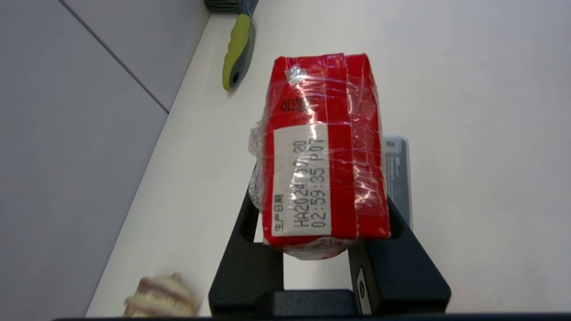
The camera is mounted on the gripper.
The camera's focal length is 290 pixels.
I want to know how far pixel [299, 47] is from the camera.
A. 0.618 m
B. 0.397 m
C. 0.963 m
B
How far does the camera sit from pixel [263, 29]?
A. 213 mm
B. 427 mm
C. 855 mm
B
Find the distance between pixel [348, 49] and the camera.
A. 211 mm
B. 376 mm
B
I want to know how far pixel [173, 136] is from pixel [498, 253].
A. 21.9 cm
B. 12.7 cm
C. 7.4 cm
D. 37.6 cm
D
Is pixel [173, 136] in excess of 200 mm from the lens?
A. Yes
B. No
A
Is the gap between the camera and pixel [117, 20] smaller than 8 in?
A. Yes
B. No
B
